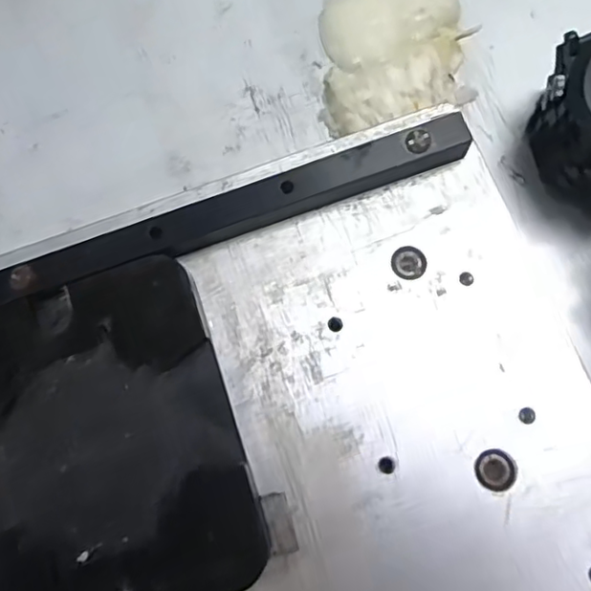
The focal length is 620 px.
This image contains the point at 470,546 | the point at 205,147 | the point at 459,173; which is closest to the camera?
the point at 470,546

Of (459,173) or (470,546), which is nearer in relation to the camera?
(470,546)

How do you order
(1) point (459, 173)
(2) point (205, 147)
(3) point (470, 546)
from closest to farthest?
(3) point (470, 546) → (1) point (459, 173) → (2) point (205, 147)

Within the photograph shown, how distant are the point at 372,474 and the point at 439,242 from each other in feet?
0.224

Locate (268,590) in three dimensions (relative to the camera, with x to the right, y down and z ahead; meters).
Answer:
(-0.007, 0.075, 0.168)

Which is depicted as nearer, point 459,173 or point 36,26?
point 459,173

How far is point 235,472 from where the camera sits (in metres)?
0.174

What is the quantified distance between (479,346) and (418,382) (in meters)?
0.020

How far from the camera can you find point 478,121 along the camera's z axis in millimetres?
233

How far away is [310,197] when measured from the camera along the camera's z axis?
0.190m

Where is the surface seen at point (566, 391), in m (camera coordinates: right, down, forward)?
(0.073, 0.025, 0.174)

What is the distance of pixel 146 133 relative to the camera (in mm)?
217

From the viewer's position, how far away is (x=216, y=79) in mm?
220

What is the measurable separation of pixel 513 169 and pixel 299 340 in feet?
0.358

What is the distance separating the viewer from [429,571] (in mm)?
167

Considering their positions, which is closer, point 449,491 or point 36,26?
point 449,491

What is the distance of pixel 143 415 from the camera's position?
0.175 metres

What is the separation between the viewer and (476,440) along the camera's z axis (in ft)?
0.568

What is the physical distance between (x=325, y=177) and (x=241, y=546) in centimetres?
10.7

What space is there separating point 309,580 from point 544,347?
3.49 inches

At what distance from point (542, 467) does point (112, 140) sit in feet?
0.561

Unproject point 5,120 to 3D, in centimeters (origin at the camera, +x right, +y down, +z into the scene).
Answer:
(-10.5, -6.4, 21.9)

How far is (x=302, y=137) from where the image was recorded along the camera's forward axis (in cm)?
21.4
